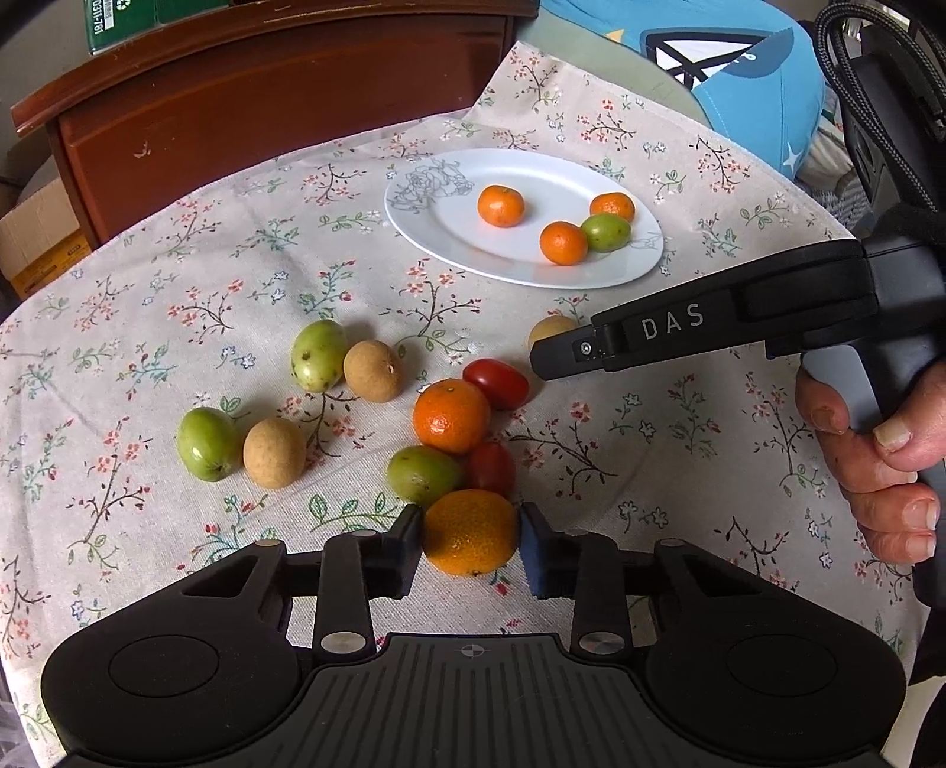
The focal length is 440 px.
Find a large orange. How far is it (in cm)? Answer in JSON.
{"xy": [451, 412], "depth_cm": 17.6}
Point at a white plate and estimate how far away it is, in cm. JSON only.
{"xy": [431, 198], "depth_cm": 30.3}
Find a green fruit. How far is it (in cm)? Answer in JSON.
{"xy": [208, 438], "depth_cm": 15.8}
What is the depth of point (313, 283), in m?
0.250
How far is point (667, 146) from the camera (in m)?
0.317
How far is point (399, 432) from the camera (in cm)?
19.5
